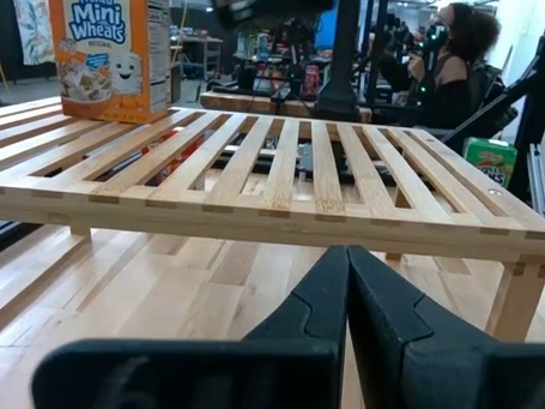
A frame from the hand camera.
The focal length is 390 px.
how far left or right do the fingers have to go to be in line with the orange box at column 110, row 12
No need to be exact. Left by 16cm.
In this picture, how far from the camera is the orange box at column 110, row 12? No need to be exact. ~29cm.
How far do you have to raise or lower the gripper, in its own frame, to point straight at the orange box at column 110, row 12? No need to be exact. Up by 9cm.
